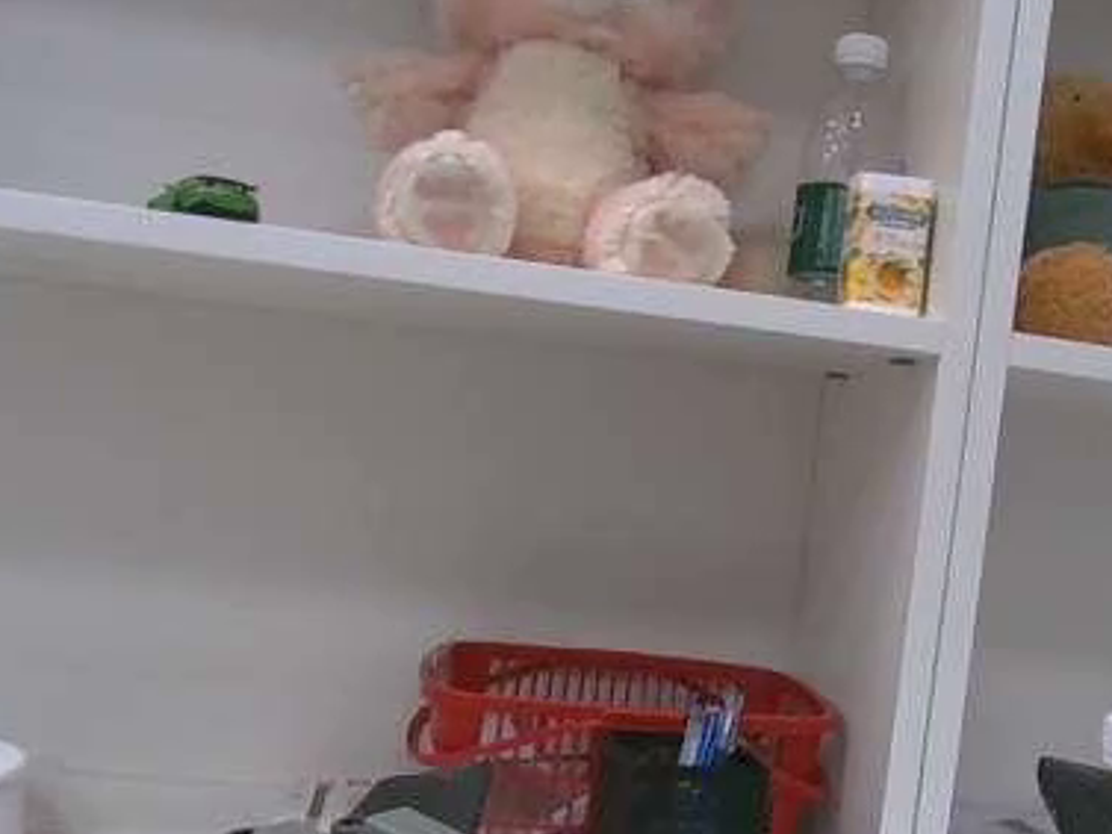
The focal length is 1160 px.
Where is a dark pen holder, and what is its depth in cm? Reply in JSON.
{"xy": [676, 800], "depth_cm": 56.5}
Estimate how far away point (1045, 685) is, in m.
0.89
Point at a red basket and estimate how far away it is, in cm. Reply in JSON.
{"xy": [620, 711], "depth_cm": 63.5}
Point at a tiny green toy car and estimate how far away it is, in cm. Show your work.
Location: (204, 195)
Endpoints: (159, 189), (258, 203)
Size in the image = √((258 − 159)² + (203 − 189)²) = 100 px
True size ≈ 4.9 cm
Distance = focal length × true size / size in the image = 1160 × 4.9 / 100 = 56.8 cm
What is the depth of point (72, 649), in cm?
77.0
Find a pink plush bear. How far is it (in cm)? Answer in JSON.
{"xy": [553, 81], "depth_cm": 67.0}
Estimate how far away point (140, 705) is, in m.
0.78
